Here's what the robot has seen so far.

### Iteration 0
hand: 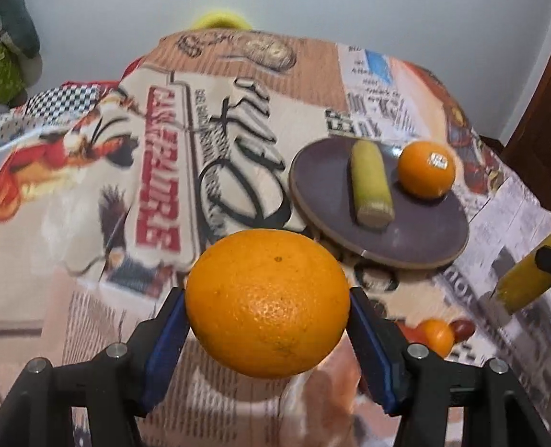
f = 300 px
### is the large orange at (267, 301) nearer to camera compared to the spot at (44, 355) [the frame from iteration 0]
Yes.


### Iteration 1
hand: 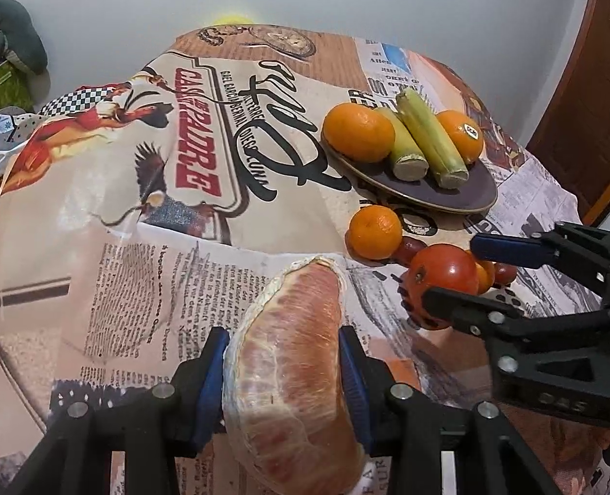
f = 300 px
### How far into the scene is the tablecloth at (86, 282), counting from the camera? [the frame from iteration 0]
~0.189 metres.

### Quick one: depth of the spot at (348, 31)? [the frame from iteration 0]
~1.134 metres.


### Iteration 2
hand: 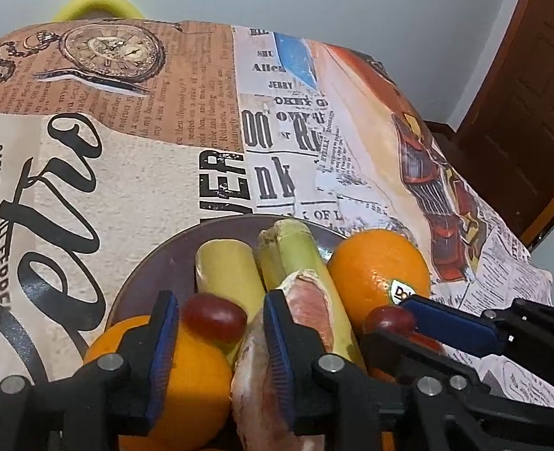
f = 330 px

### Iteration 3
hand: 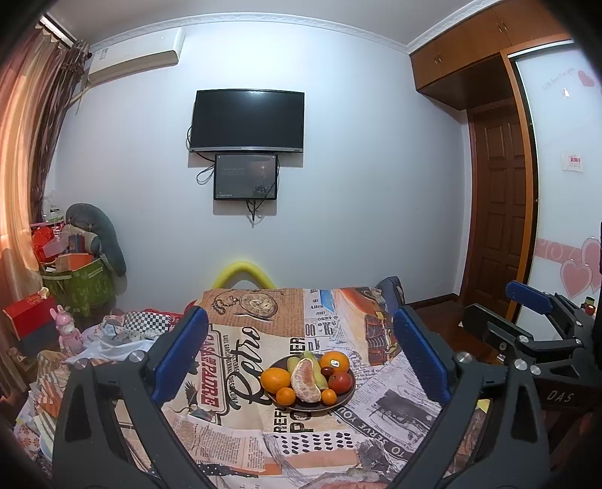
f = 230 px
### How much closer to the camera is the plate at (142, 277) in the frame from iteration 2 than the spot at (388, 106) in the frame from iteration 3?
1.388 metres.

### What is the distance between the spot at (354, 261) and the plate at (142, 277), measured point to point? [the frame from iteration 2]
~0.118 metres.

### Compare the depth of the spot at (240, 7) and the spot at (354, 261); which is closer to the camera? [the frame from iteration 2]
The spot at (354, 261).

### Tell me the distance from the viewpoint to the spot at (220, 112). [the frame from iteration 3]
~1.243 metres.

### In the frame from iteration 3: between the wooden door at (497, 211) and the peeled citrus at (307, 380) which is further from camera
The wooden door.

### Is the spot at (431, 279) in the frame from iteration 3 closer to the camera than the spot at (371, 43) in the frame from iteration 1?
No.

